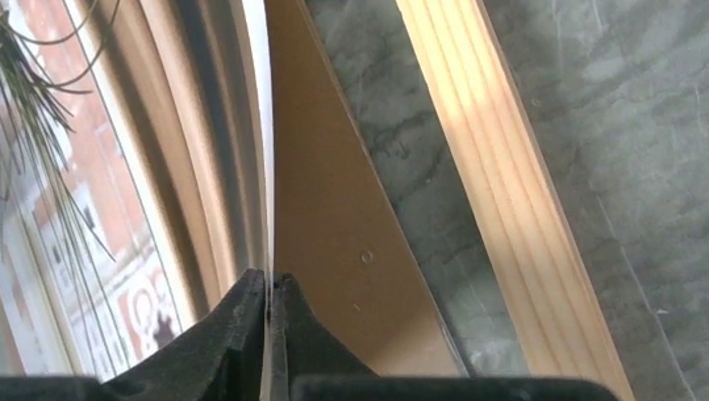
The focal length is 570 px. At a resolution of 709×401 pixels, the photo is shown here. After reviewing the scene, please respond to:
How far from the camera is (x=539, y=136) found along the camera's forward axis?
0.163 m

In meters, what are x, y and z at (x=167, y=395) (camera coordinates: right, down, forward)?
(-0.023, 0.024, 0.067)

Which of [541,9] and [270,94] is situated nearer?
[541,9]

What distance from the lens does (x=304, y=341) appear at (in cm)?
9.3

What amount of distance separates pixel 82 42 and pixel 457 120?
8.31 inches

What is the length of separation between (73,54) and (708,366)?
0.947 feet

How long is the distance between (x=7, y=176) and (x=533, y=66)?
31.4 centimetres

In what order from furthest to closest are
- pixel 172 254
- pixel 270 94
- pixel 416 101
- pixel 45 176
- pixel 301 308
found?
pixel 45 176 → pixel 172 254 → pixel 270 94 → pixel 416 101 → pixel 301 308

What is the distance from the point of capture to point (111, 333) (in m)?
0.279

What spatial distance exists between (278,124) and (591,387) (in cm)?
18.3

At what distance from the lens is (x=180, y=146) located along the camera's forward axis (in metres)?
0.237

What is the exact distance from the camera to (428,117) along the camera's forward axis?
0.591 ft

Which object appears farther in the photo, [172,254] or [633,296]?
[172,254]

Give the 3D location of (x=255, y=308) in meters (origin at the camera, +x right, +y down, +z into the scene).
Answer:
(-0.021, 0.023, 0.118)

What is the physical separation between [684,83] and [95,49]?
243 millimetres

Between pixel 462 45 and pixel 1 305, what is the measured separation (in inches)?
13.65

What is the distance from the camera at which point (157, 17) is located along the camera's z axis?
0.240m

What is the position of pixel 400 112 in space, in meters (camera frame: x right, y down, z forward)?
(0.014, -0.028, 0.185)

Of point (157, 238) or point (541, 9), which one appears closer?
point (541, 9)

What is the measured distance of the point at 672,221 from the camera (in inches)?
5.81

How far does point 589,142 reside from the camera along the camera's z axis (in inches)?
6.15

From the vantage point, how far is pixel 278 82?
20.8 cm

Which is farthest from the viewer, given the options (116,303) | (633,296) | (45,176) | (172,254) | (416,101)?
(45,176)
